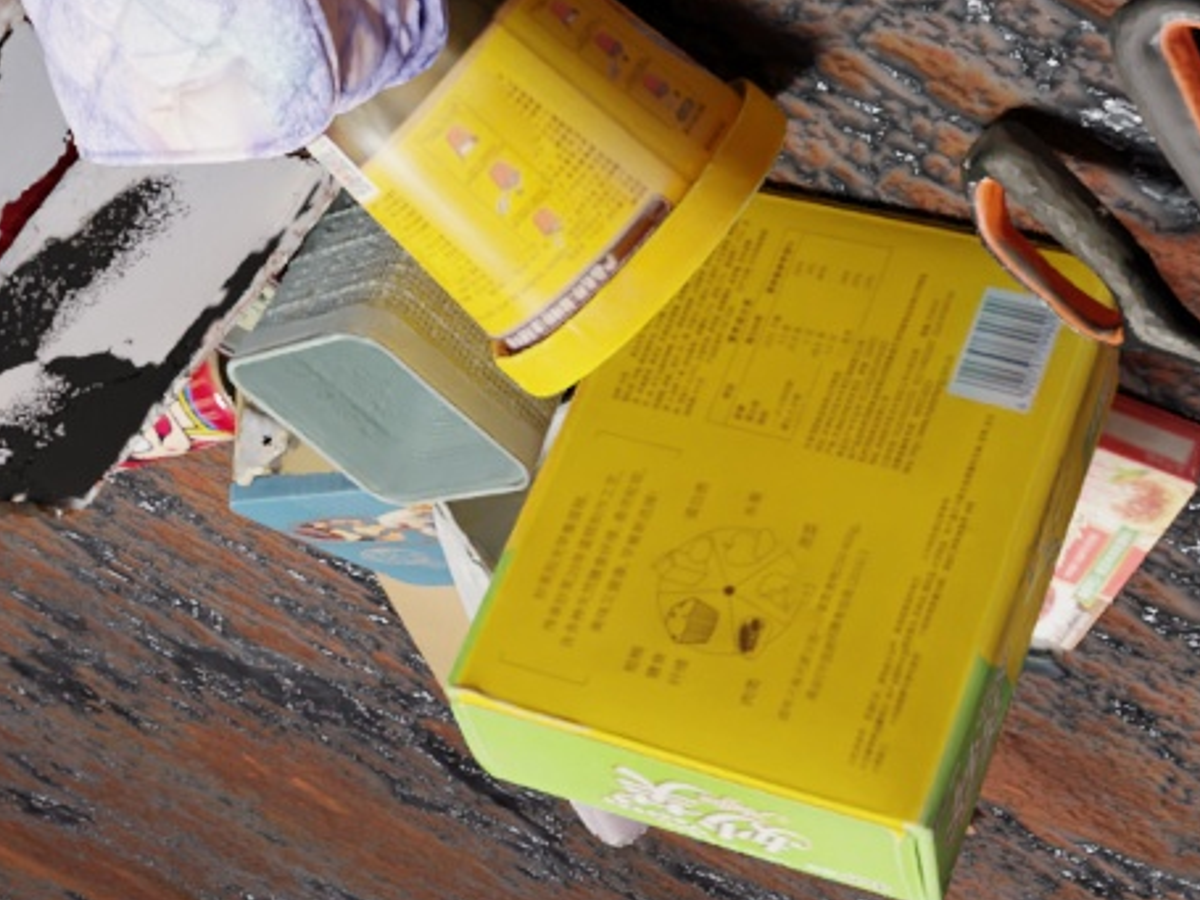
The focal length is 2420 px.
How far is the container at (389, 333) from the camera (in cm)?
85.4
